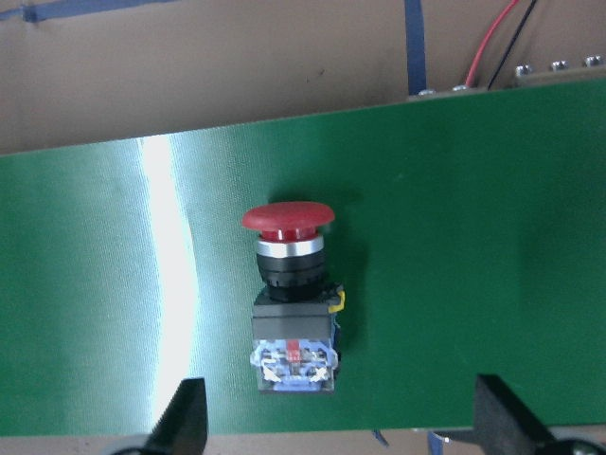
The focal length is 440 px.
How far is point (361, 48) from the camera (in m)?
0.257
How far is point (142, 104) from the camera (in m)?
0.278
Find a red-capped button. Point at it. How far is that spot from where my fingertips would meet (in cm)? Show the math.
Where the fingertips would meet: pixel (337, 386), depth ≈ 16.0 cm
Red-capped button: pixel (282, 222), depth ≈ 17.6 cm
Ahead = object depth - fingertip depth = 17.6 - 16.0 = 1.6 cm
Right of the fingertips ≈ -2.1 cm
Down from the fingertips ≈ -6.0 cm
Straight-line distance = √(ahead² + right² + down²) = √(1.6² + (-2.1)² + (-6.0)²) = 6.6 cm
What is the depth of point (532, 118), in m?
0.187
